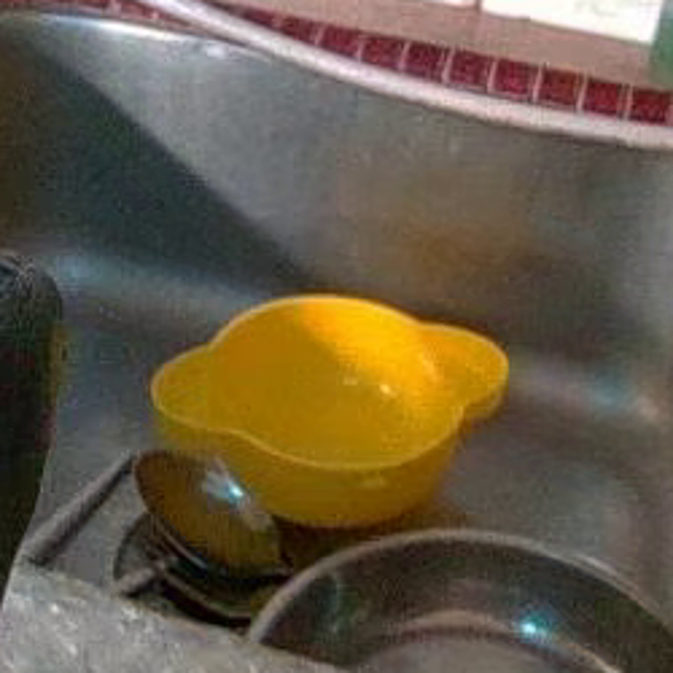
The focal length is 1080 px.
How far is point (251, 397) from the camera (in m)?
0.434
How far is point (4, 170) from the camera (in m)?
0.502
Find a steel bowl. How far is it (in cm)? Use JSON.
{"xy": [515, 633], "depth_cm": 39.0}
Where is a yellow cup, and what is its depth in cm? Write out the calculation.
Location: (316, 397)
Opposite edges: (224, 325), (443, 467)
Apparent size = √((443 − 224)² + (467 − 325)²) = 261 px
Real size ≈ 10.8 cm
Depth = focal length × real size / apparent size = 1080 × 10.8 / 261 = 44.7 cm
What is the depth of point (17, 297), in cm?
8.9
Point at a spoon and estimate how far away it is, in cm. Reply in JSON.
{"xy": [192, 515], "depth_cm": 41.6}
